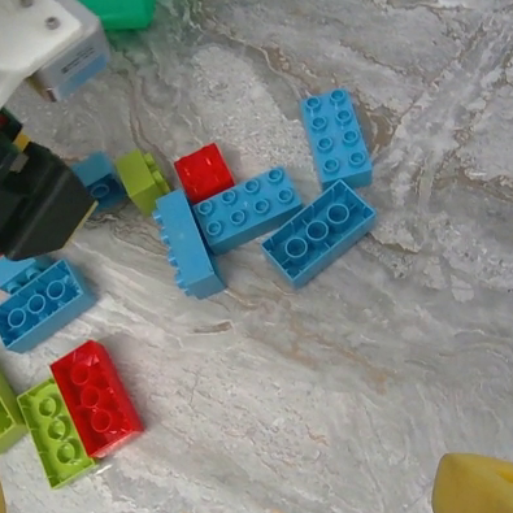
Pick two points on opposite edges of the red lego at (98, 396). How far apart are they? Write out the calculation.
Real span ≈ 3.6 cm
Endpoints: (69, 411), (122, 385)
Apparent span = √((122 − 69)² + (411 − 385)²) = 59 px
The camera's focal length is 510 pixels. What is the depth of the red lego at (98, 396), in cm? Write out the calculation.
Distance = focal length × real span / apparent span = 510 × 3.6 / 59 = 31.1 cm
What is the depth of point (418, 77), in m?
0.340
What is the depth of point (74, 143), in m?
0.393
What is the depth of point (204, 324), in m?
0.324
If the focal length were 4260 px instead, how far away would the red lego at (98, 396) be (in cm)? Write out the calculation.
Distance = focal length × real span / apparent span = 4260 × 3.6 / 59 = 259.9 cm
